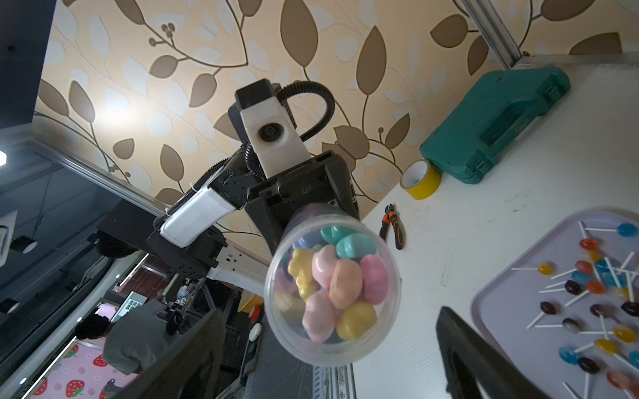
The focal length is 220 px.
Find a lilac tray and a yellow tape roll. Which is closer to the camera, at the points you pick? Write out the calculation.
Lilac tray: at (504, 306), depth ≈ 31.8 cm
Yellow tape roll: at (424, 179), depth ≈ 53.0 cm
Comparison: 31.8 < 53.0
Answer: lilac tray
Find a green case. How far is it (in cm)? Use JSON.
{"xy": [509, 97], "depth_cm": 44.6}
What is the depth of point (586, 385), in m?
0.229
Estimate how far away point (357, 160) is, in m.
0.727
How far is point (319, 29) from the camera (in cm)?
57.4
